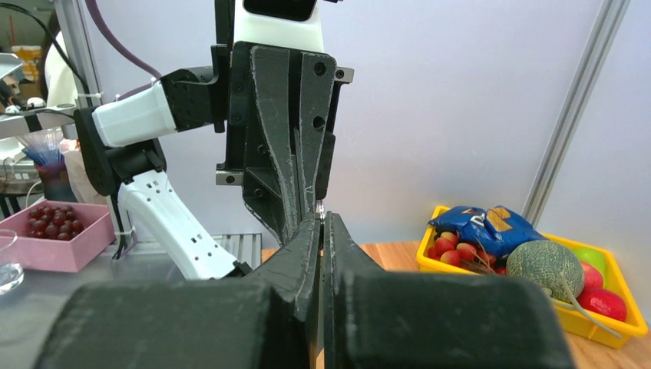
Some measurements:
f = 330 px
Which of the spot at pixel 268,264 and the yellow bin seen at 427,254 is the camera farther from?
yellow bin seen at 427,254
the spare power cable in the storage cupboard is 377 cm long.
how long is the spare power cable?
377 cm
Estimate how far from the lens the spot at pixel 609,353 is. In millimeters, please. Just the number.
552
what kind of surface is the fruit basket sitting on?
it's on a light brown wood-look surface.
Camera-to-spot at pixel 462,268 range? In millimeters, please. Just the number.
659
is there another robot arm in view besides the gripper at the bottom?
yes, there is
Please verify whether the lens is less than 400 mm from the pink box seen at 54,250.
No
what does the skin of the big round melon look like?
it's greenish with a rough, pale netted texture.
